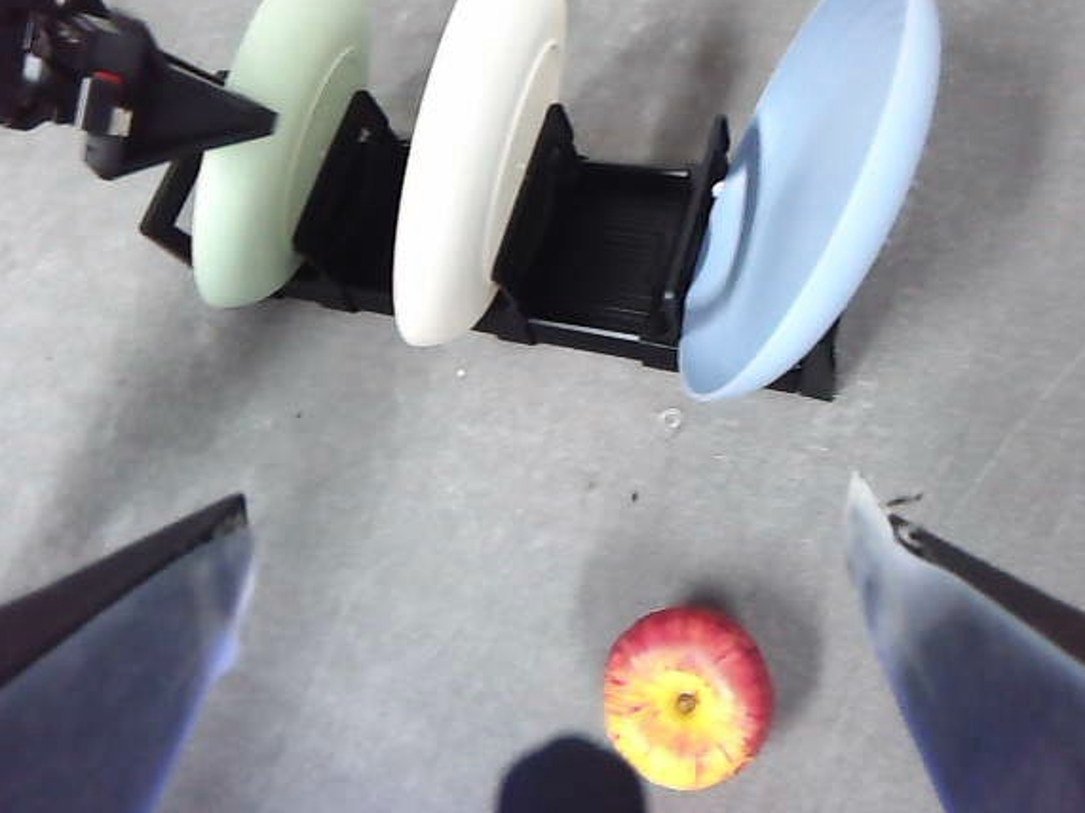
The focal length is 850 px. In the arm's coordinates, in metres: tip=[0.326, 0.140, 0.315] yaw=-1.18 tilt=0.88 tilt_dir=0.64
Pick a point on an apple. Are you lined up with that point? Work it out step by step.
Apple: pixel (685, 679)
Where the gripper would land if it went straight down: (723, 686)
Offset right in the image ≈ -0.015 m
Offset up in the image ≈ 0.003 m
Image right, in the arm's axes = (cos(yaw), sin(yaw)) = (cos(-1.18), sin(-1.18)) = (0.381, -0.925)
Image up, in the arm's axes = (-sin(yaw), cos(yaw)) = (0.925, 0.381)
Move = offset right · image right + offset up · image up = -0.015 · (0.381, -0.925) + 0.003 · (0.925, 0.381) = (-0.003, 0.015) m
Goal = tip + move = (0.326, 0.140) + (-0.003, 0.015) = (0.323, 0.155) m
Distance to move = √((-0.003)² + 0.015²) = 0.015 m
Lined up (within 0.02 m)? 0.015 < 0.02, so yes
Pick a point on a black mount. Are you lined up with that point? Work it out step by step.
Black mount: pixel (601, 247)
Where the gripper would land if it went straight down: (723, 686)
Offset right in the image ≈ -0.054 m
Offset up in the image ≈ 0.241 m
Image right, in the arm's axes = (cos(yaw), sin(yaw)) = (cos(-1.18), sin(-1.18)) = (0.381, -0.925)
Image up, in the arm's axes = (-sin(yaw), cos(yaw)) = (0.925, 0.381)
Move = offset right · image right + offset up · image up = -0.054 · (0.381, -0.925) + 0.241 · (0.925, 0.381) = (0.202, 0.142) m
Goal = tip + move = (0.326, 0.140) + (0.202, 0.142) = (0.528, 0.282) m
Distance to move = √(0.202² + 0.142²) = 0.247 m
Lined up (within 0.02 m)? 0.247 ≥ 0.02, so no
